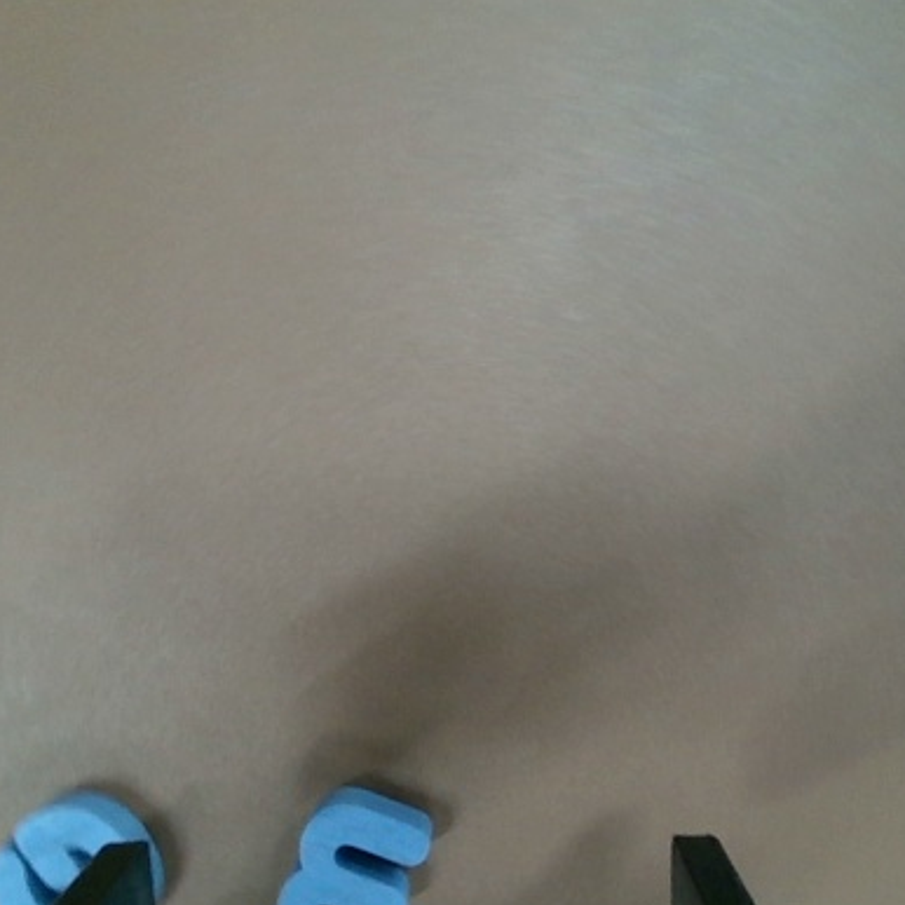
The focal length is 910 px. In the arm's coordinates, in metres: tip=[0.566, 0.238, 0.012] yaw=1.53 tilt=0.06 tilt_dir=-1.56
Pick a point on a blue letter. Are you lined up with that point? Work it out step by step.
Blue letter: pixel (345, 887)
Going straight down, the gripper lands at: (419, 827)
Offset right in the image: about -0.014 m
Offset up in the image: about -0.013 m
Image right, in the arm's axes = (cos(yaw), sin(yaw)) = (cos(1.53), sin(1.53)) = (0.041, 0.999)
Image up, in the arm's axes = (-sin(yaw), cos(yaw)) = (-0.999, 0.041)
Move = offset right * image right + offset up * image up = -0.014 * (0.041, 0.999) + (-0.013) * (-0.999, 0.041) = (0.012, -0.015) m
New position = tip + move = (0.566, 0.238) + (0.012, -0.015) = (0.578, 0.223) m
Distance to move = sqrt(0.012^2 + (-0.015)^2) = 0.019 m
Lined up (within 0.02 m)? 0.019 < 0.02, so yes
